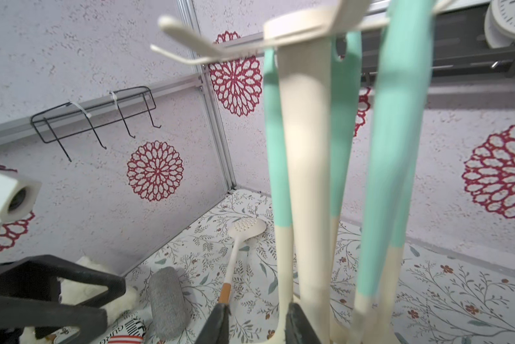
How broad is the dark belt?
not found
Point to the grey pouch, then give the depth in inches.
(168, 305), 17 in
